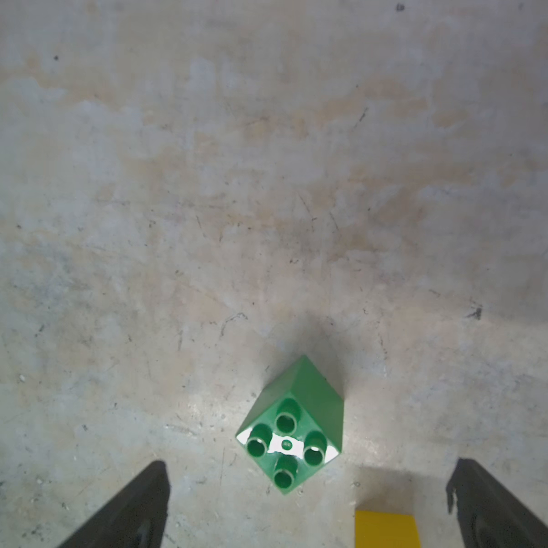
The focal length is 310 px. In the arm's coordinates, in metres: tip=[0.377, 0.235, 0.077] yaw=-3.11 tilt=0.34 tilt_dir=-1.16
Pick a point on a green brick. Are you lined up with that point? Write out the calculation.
Green brick: at (295, 415)
Going straight down, the gripper lands at: (327, 416)
Error right in the image ~ -0.012 m
Error up in the image ~ 0.003 m
Image right, in the arm's axes = (cos(yaw), sin(yaw)) = (cos(-3.11), sin(-3.11)) = (-1.000, -0.032)
Image up, in the arm's axes = (-sin(yaw), cos(yaw)) = (0.032, -1.000)
Move = error right * image right + error up * image up = -0.012 * (-1.000, -0.032) + 0.003 * (0.032, -1.000) = (0.012, -0.003) m
New position = tip + move = (0.377, 0.235) + (0.012, -0.003) = (0.389, 0.232) m
Distance to move = sqrt(0.012**2 + (-0.003)**2) = 0.012 m
Lined up (within 0.02 m)? 0.012 < 0.02, so yes
